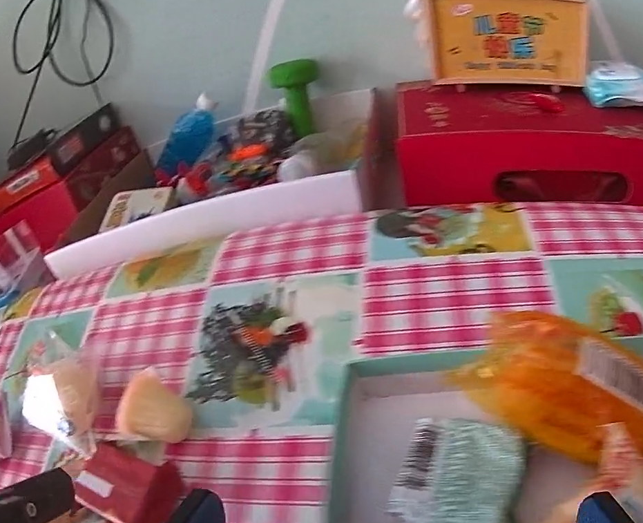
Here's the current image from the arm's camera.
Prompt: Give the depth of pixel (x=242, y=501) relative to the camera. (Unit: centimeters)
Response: ~19.7 centimeters

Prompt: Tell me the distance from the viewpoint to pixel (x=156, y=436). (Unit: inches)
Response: ~9.0 inches

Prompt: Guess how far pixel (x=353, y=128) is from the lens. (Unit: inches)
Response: ~23.4 inches

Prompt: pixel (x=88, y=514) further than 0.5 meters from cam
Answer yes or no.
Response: No

